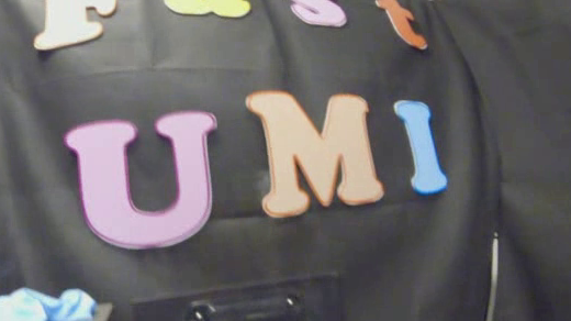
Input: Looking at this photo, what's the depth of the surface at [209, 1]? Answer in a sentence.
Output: From the lens, the surface at [209, 1] is about 84.9cm away.
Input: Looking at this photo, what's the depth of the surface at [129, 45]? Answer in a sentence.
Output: From the lens, the surface at [129, 45] is about 72.8cm away.
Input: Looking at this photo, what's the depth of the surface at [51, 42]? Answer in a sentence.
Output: From the lens, the surface at [51, 42] is about 66.2cm away.
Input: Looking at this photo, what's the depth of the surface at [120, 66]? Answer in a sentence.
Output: From the lens, the surface at [120, 66] is about 70.7cm away.
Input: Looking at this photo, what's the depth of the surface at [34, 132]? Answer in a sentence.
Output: From the lens, the surface at [34, 132] is about 62.0cm away.
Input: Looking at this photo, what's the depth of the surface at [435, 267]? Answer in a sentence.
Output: From the lens, the surface at [435, 267] is about 89.8cm away.
